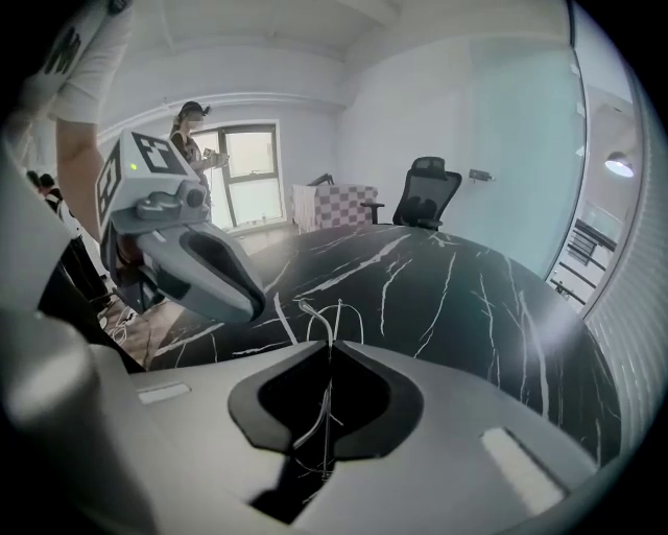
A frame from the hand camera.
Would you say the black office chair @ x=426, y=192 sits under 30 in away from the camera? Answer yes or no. no
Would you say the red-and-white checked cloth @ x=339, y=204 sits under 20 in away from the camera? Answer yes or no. no
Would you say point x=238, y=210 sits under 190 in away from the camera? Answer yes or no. yes
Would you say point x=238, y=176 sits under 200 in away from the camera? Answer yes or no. yes
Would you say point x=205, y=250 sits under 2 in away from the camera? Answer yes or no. no
